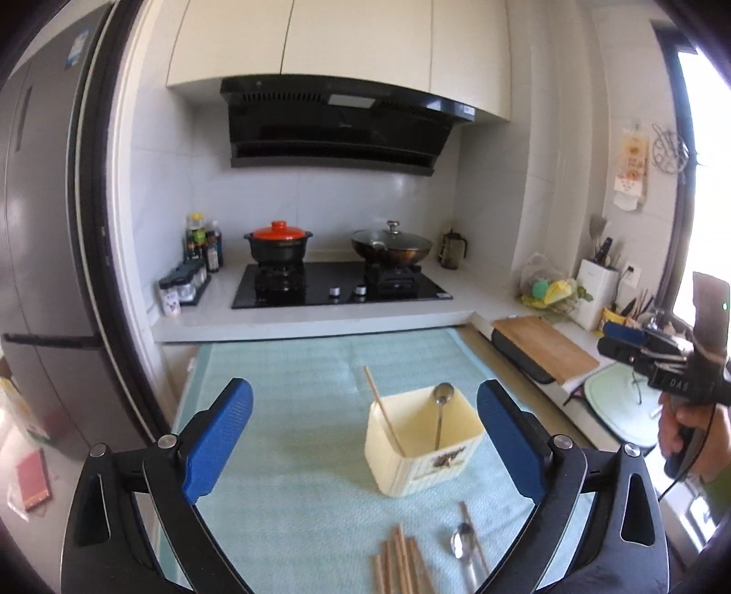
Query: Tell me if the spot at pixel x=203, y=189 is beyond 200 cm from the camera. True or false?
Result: false
